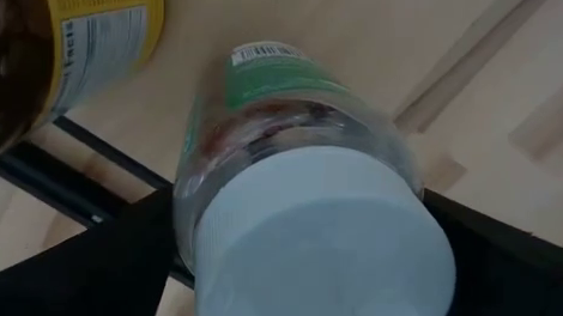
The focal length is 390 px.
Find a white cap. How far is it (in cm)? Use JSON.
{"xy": [326, 267], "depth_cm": 7.2}
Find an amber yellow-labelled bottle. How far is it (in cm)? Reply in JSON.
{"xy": [19, 1], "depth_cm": 8.3}
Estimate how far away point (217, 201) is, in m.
0.079
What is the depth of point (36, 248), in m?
0.291
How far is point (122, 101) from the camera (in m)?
0.192
